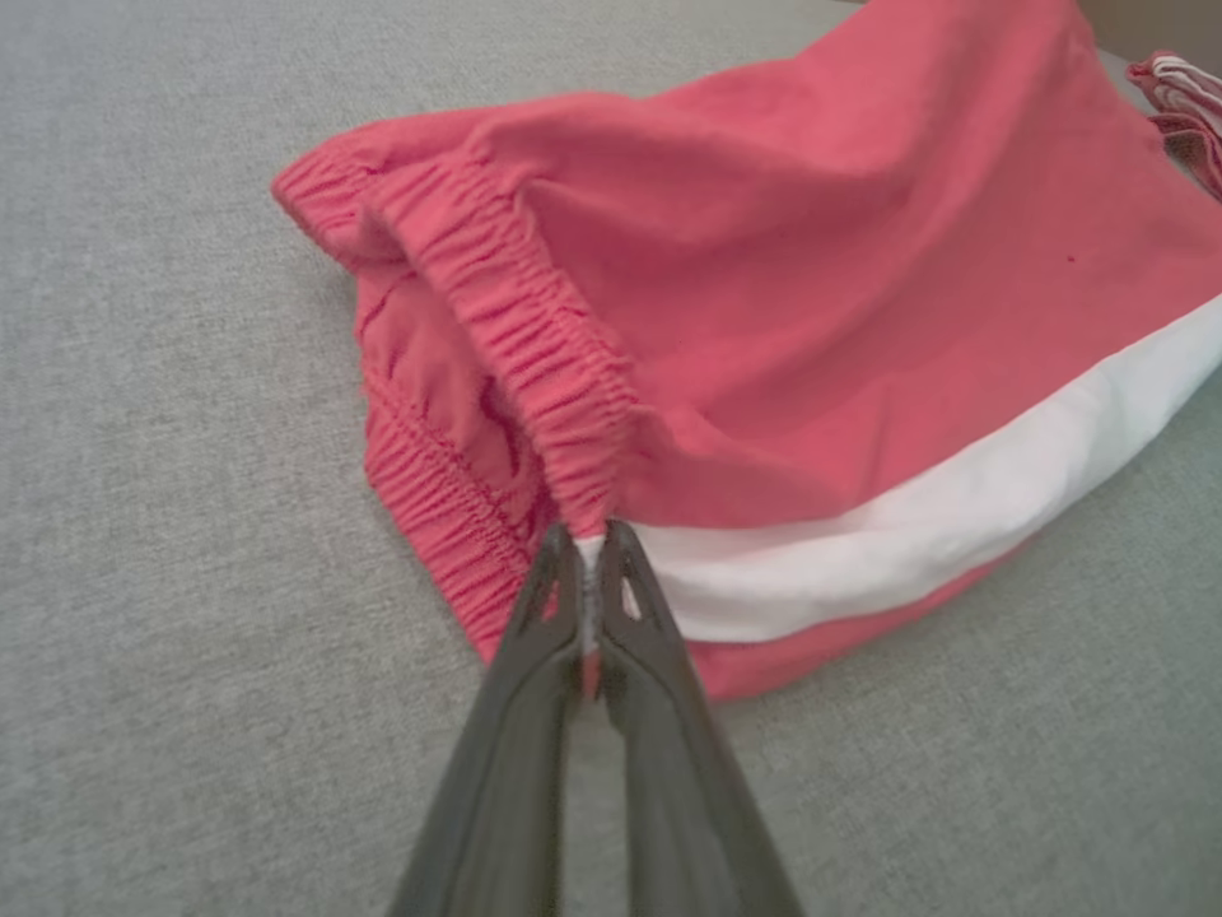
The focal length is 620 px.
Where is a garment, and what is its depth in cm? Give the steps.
Pixel: (794, 310)
Opposite edges: (737, 69), (920, 615)
Apparent size = sqrt((920 - 737)^2 + (615 - 69)^2) = 576 px
Actual size: about 13.8 cm
Distance = focal length * actual size / apparent size = 620 * 13.8 / 576 = 14.9 cm
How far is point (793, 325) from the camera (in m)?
0.14
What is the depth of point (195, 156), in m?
0.17
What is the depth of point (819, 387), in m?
0.15
